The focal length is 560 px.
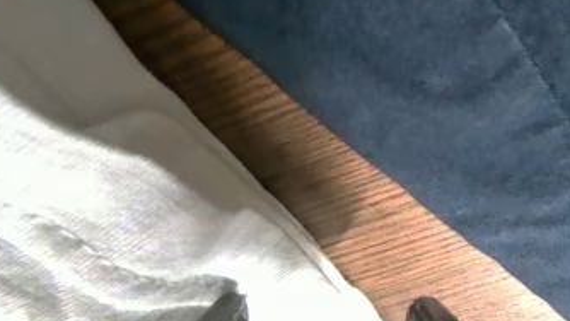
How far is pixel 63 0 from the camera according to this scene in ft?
0.21

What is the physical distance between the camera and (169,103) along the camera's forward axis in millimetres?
77

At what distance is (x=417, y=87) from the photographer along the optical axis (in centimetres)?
7.0

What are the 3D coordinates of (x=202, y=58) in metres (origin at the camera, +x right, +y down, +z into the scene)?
(-0.011, -0.014, 0.075)

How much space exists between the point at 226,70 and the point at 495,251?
6.5cm

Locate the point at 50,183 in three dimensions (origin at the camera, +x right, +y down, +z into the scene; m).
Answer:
(-0.031, 0.003, 0.076)

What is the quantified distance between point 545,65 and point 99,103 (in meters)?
0.06

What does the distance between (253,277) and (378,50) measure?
51mm

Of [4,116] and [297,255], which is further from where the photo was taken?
[297,255]

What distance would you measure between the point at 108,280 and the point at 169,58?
1.64 inches

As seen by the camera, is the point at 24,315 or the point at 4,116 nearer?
the point at 4,116

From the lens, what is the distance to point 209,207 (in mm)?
84

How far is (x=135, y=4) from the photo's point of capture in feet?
0.23

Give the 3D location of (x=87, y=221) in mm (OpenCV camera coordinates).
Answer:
(-28, 9, 83)

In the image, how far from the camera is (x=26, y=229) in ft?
0.28

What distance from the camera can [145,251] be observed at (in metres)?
0.09

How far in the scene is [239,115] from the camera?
3.26 inches

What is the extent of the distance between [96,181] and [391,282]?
68 mm

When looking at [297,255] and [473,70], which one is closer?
[473,70]

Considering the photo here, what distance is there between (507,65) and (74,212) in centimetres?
6.2

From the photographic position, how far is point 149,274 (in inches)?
3.67
